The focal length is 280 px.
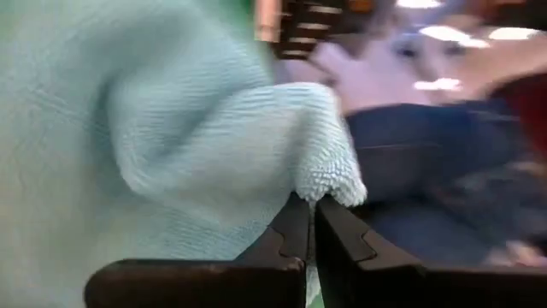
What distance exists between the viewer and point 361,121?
563 millimetres

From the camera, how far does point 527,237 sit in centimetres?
51.5

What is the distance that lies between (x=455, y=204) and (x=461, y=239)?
0.214 ft

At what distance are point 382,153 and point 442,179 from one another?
0.122 meters

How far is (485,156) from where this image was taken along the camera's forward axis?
0.493 metres

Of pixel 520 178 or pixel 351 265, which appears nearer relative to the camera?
pixel 351 265

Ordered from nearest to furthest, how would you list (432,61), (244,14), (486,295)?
(486,295) → (244,14) → (432,61)

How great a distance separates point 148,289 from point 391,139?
0.555 metres

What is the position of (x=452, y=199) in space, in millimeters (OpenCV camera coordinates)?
(330, 79, 513)

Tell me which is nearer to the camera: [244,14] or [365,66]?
[244,14]

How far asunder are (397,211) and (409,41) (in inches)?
75.43

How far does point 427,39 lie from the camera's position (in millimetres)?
2113

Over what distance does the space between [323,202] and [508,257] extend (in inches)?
25.43

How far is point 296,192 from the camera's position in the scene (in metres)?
0.100

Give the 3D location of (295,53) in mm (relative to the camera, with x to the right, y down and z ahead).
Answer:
(46, -250, 664)

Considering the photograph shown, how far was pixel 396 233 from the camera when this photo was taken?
0.520 metres

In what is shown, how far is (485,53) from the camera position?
234.0cm

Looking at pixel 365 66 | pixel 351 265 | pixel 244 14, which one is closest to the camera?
pixel 351 265

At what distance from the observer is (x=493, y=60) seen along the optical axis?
2.342m

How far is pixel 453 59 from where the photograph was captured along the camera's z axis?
2.175m

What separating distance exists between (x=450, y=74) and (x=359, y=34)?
4.958 feet

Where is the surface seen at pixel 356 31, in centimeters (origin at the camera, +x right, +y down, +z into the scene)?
(29.5, -46.0, 100.4)

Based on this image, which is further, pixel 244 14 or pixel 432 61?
pixel 432 61
